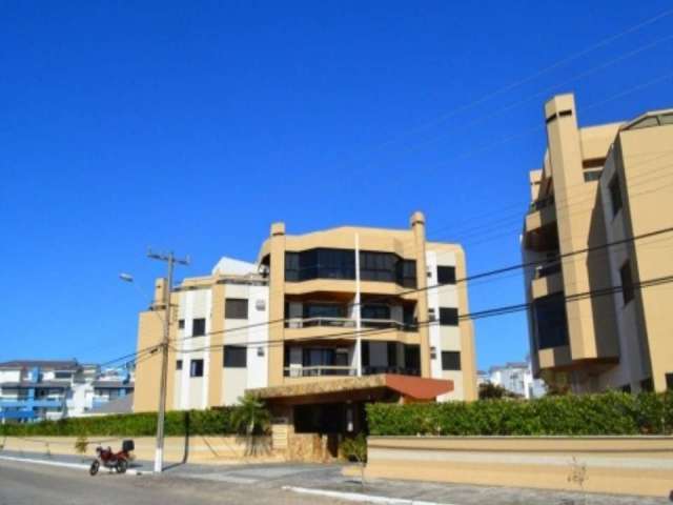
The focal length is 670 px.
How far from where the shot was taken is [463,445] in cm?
2003

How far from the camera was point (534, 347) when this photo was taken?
36844 mm

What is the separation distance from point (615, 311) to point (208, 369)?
2888 centimetres

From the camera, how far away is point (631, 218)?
73.6 ft

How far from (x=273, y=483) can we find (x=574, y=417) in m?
10.1

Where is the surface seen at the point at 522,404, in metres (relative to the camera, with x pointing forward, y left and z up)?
(19.12, -5.33, -4.36)

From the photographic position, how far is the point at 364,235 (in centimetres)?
4638

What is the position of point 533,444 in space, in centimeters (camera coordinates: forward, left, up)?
(1822, -539, -525)

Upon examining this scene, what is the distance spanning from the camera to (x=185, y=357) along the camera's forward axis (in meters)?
48.0

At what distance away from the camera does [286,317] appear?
4628cm

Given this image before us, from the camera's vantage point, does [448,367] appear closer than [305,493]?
No

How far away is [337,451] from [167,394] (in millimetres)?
18798

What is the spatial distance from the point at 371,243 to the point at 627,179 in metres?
24.5

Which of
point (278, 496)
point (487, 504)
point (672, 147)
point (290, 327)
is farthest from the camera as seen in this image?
point (290, 327)

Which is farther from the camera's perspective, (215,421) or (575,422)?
(215,421)

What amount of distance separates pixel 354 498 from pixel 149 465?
16671 mm

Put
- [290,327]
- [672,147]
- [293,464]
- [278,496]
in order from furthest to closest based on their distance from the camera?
1. [290,327]
2. [293,464]
3. [672,147]
4. [278,496]

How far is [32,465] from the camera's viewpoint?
3419 cm

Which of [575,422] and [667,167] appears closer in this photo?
[575,422]

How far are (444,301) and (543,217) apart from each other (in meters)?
17.3

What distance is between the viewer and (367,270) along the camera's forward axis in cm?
4556

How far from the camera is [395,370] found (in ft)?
145

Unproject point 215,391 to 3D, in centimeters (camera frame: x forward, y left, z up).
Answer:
(4578, 835, -957)
